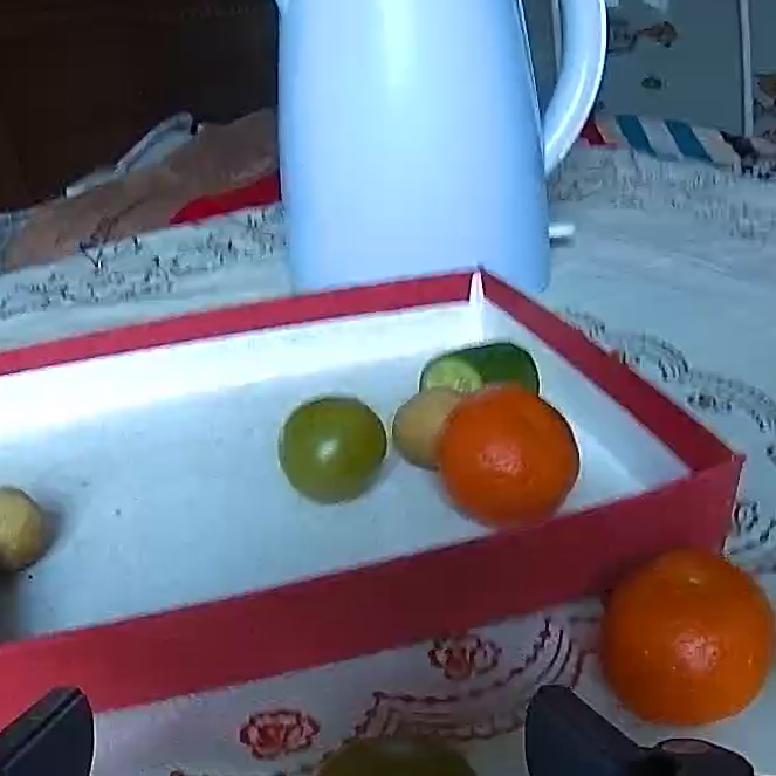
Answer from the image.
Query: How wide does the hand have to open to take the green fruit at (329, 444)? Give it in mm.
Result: About 33 mm.
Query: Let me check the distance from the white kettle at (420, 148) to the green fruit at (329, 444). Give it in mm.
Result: About 216 mm.
